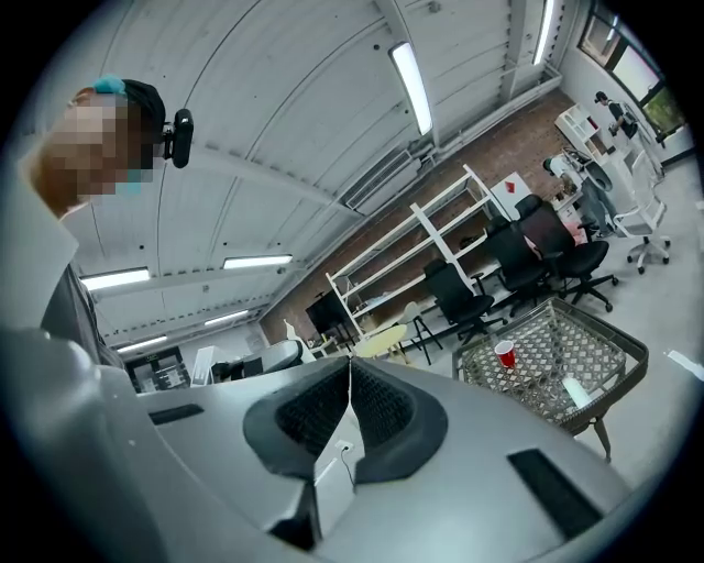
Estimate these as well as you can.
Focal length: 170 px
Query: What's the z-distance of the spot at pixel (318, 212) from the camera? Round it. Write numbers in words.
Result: two hundred eighty-one centimetres
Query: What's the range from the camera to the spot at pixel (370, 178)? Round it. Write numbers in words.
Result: two hundred thirty-five centimetres
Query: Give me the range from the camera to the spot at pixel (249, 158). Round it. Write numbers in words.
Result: one hundred twenty-eight centimetres
